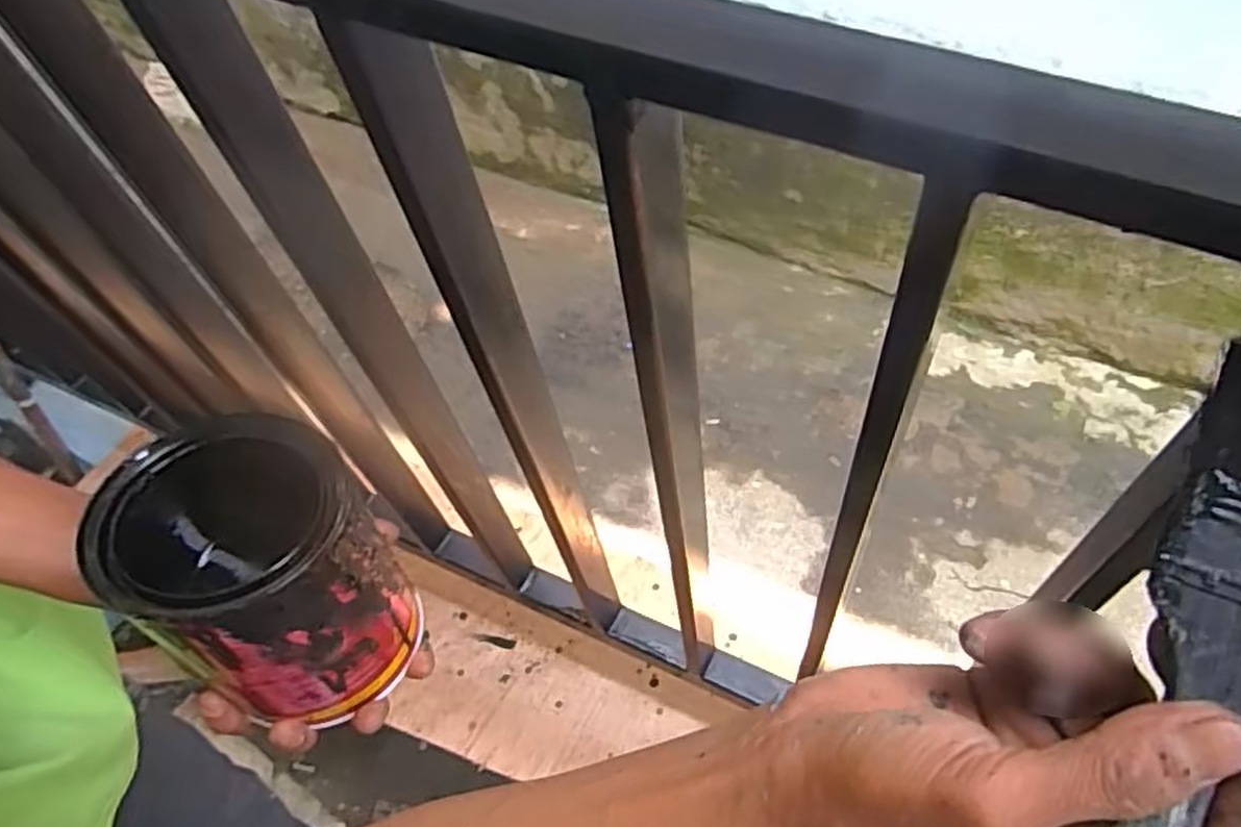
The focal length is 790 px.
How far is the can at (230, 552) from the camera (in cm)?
37.0
